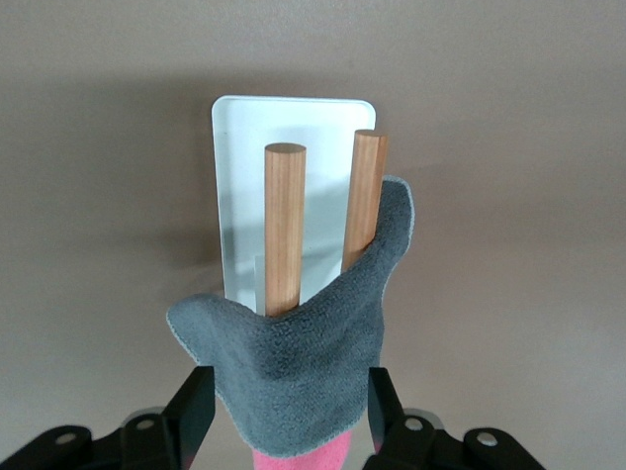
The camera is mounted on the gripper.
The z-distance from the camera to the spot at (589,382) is 45 cm.
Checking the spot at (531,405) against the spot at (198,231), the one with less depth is the spot at (198,231).
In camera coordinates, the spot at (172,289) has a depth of 29 cm.
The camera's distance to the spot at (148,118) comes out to 23 cm.
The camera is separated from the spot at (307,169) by 26 cm.
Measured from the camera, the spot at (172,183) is 25 cm away.
